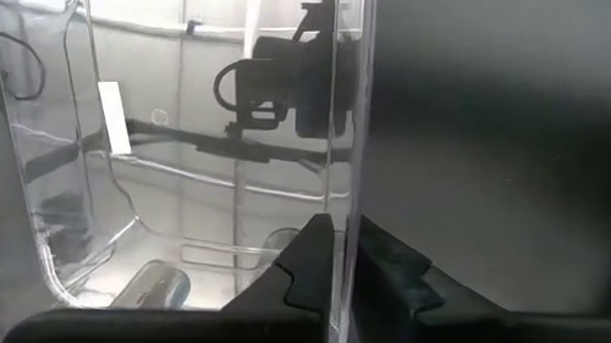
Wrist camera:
> Which is the more distant of the spot at x=214, y=105 and the spot at x=303, y=282? Format: JSON
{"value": "spot at x=214, y=105"}
> Which is the more distant of the spot at x=554, y=108 and the spot at x=433, y=259? Format: JSON
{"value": "spot at x=433, y=259"}
> Determine whether the spot at x=245, y=276 is positioned at a distance of less than 0.29 m from the camera. Format: JSON
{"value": true}
> what depth is the spot at x=141, y=204 at
[meters] Format: JSON
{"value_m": 0.193}
> In this image, is the spot at x=127, y=84 over 0.4 m away from the camera? Format: JSON
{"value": false}
> Calculate the distance from the spot at x=303, y=282 to the spot at x=433, y=259. [meters] Format: JSON
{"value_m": 0.137}
> need distance the spot at x=127, y=84 to the spot at x=214, y=105
[meters] Format: JSON
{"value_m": 0.040}
